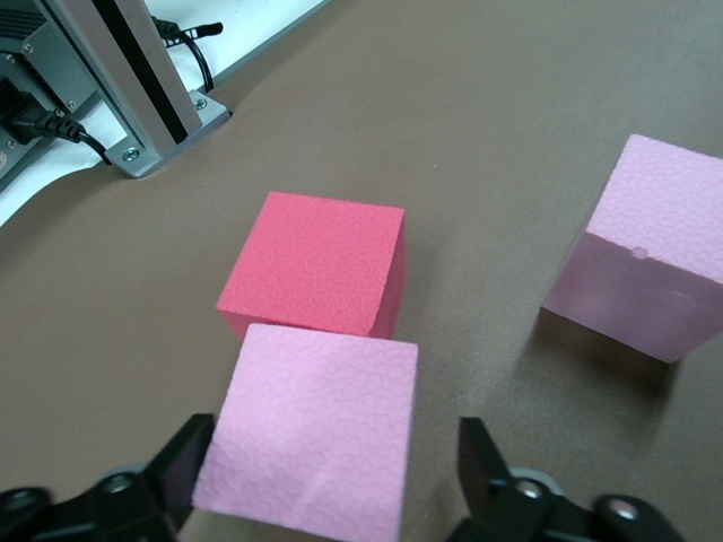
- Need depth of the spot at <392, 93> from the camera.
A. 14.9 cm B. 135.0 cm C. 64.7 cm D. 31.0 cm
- D. 31.0 cm
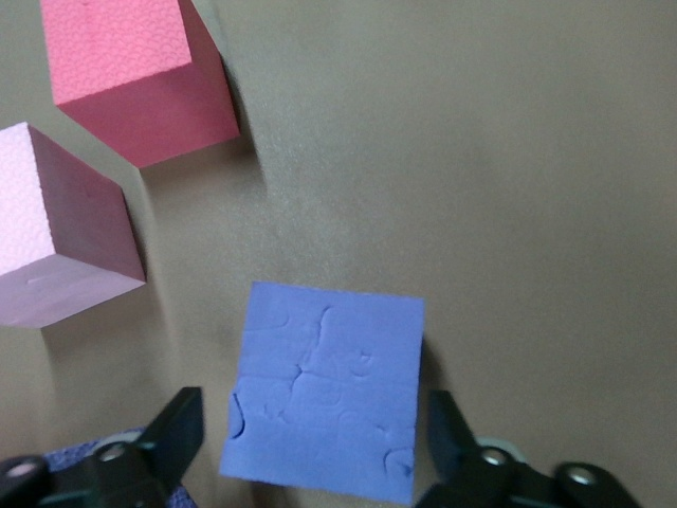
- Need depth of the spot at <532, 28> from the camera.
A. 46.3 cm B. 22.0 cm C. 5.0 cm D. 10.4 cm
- B. 22.0 cm
